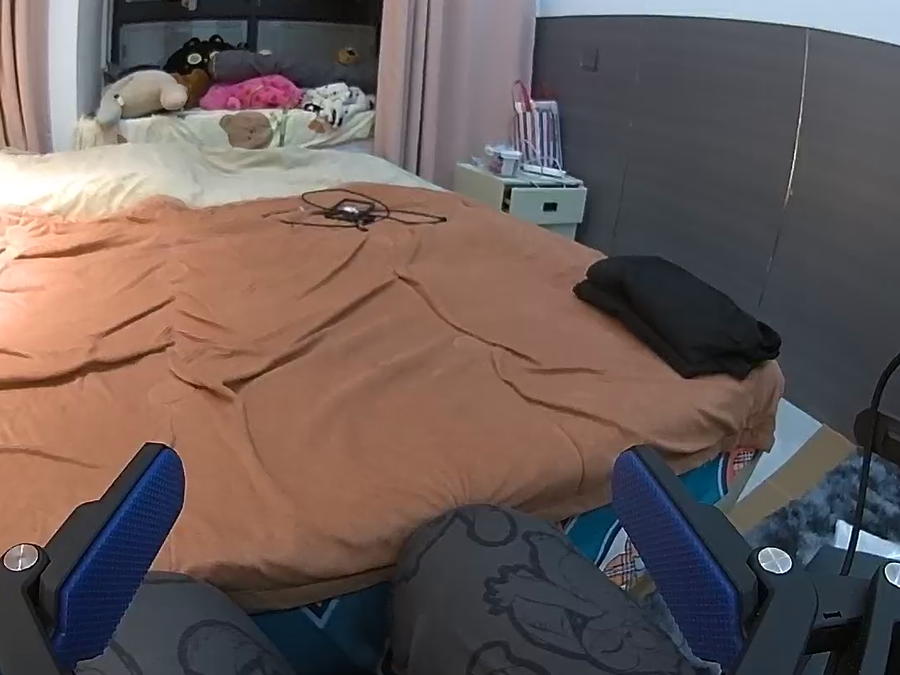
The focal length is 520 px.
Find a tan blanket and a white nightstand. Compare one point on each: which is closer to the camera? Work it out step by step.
Tan blanket: at (344, 385), depth ≈ 55.2 cm
White nightstand: at (549, 202), depth ≈ 188.1 cm
Compare the depths: 55.2 < 188.1
Closer to the camera: tan blanket
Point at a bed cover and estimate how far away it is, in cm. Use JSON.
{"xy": [334, 644], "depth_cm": 40.7}
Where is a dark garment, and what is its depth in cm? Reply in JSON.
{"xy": [699, 332], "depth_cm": 60.3}
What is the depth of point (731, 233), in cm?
135.1
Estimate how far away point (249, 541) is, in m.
0.343
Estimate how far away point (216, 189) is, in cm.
130.8
